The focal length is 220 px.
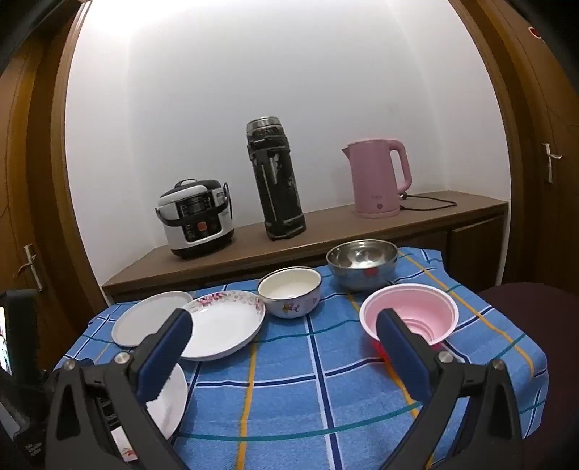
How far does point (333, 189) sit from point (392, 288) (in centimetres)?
66.4

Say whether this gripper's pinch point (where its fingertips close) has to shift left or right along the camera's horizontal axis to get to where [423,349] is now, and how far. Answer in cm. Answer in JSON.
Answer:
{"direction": "right", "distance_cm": 5.4}

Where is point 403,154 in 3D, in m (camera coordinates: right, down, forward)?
(0.363, -0.282, 0.555)

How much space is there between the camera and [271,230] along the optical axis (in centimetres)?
59.1

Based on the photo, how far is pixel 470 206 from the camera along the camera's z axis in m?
0.513

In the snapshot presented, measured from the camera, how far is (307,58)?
26.56 inches

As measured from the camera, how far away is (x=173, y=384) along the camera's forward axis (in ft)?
0.667

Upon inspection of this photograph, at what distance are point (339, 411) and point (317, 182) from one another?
2.633 feet

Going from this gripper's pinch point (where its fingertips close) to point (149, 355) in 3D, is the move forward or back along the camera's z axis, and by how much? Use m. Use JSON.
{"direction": "back", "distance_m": 0.061}

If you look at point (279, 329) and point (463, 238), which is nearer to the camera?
point (279, 329)

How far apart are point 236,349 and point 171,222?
1.383ft

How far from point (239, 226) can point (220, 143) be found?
13.81 inches

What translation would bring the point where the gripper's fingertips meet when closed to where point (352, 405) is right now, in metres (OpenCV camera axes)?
(0.066, 0.114, 0.036)

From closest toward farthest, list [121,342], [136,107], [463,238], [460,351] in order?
[460,351] → [121,342] → [463,238] → [136,107]

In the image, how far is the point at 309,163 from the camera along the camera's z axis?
32.37 inches

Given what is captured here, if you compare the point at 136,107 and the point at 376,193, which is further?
the point at 136,107

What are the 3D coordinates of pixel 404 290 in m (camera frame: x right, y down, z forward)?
(0.158, 0.056, 0.254)

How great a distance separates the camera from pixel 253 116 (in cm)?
76.1

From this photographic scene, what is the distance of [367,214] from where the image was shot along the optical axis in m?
0.610

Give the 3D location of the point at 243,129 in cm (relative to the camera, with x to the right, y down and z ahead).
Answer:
(-15.3, -46.4, 77.7)

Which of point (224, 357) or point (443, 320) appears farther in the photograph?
point (224, 357)

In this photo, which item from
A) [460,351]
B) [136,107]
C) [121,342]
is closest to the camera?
[460,351]

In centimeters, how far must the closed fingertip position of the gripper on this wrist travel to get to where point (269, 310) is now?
21.2

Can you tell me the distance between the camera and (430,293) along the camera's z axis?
23.1 centimetres

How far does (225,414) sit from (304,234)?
482 millimetres

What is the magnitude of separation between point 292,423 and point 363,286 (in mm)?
233

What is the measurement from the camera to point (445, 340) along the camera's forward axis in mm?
200
